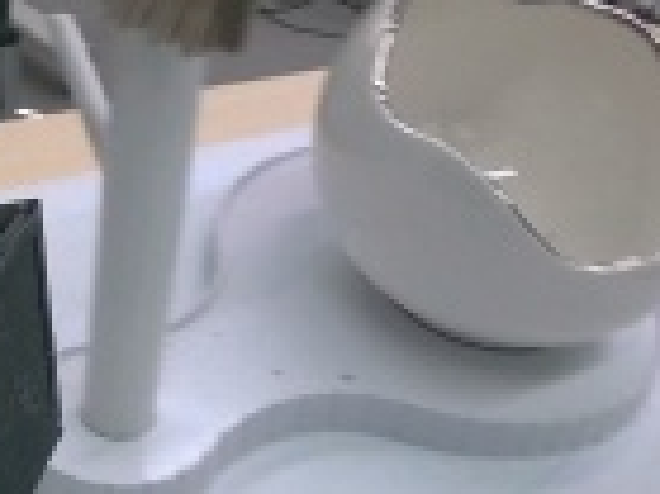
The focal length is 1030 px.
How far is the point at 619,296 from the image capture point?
0.303 metres

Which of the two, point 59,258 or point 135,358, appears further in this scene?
point 59,258

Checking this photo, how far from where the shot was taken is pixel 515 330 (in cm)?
31.6

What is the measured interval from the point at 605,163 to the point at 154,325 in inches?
7.33

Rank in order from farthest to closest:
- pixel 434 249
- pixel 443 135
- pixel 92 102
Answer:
pixel 443 135
pixel 434 249
pixel 92 102

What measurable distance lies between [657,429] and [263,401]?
0.140 m

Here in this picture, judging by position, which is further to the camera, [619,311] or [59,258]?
[59,258]

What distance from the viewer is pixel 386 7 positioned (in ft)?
1.053

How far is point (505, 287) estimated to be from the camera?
300 mm

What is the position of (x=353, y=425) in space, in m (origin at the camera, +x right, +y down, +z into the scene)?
(0.007, 0.054, 0.314)

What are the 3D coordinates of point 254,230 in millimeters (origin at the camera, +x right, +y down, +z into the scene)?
(-27, -6, 372)

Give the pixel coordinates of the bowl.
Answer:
[519, 163]

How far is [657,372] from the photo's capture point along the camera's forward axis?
374 mm

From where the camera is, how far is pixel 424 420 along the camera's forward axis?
0.313 m

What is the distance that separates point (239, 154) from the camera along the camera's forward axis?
0.426 metres

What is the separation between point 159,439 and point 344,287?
9.8 centimetres

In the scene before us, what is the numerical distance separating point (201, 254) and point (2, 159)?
0.128 meters

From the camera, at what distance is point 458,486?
1.004ft
